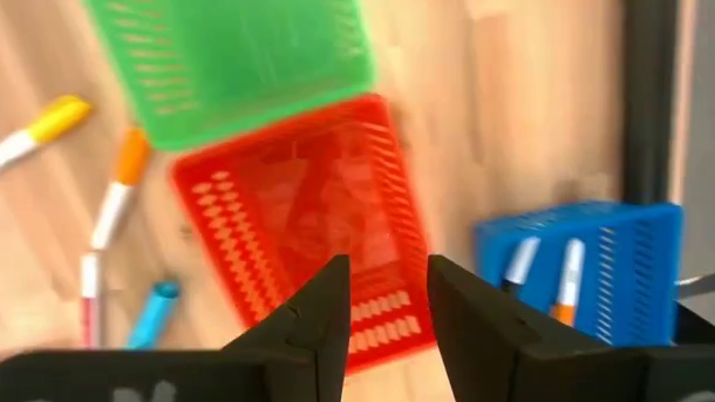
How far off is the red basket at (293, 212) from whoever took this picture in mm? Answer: about 251 mm
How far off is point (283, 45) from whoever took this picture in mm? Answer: about 223 mm
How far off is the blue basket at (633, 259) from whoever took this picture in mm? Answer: about 251 mm
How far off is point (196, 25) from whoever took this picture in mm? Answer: about 216 mm
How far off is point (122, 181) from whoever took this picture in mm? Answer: about 230 mm
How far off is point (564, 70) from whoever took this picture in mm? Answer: about 242 mm
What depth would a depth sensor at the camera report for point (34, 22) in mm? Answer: about 210 mm
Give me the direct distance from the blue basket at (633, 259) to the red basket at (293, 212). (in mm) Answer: about 227 mm
